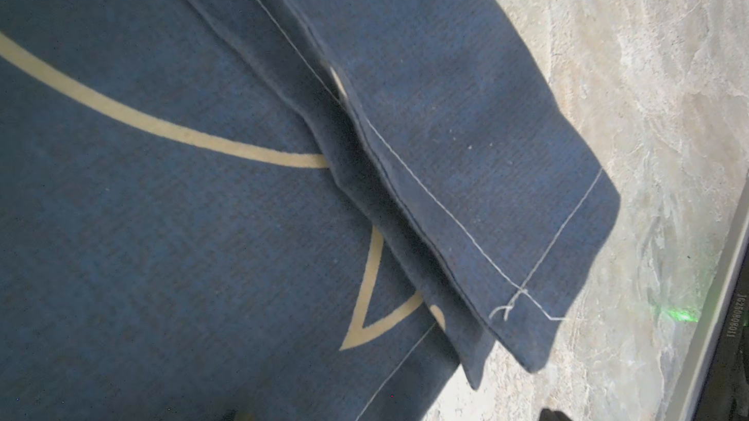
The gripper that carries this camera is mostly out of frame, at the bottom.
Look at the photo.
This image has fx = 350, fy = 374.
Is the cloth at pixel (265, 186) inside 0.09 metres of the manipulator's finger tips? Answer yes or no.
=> Yes.
